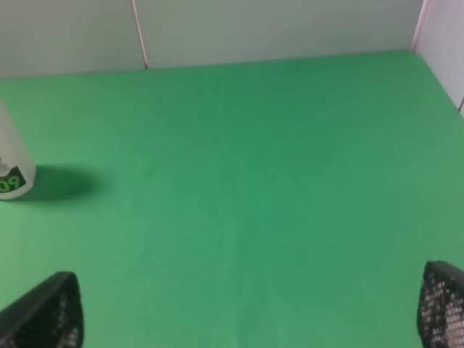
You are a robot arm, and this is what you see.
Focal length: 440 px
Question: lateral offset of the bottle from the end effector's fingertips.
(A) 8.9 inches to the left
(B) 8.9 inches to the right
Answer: A

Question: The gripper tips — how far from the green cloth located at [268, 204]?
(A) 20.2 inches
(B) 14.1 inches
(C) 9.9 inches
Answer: B

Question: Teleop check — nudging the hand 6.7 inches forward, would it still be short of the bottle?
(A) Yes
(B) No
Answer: A

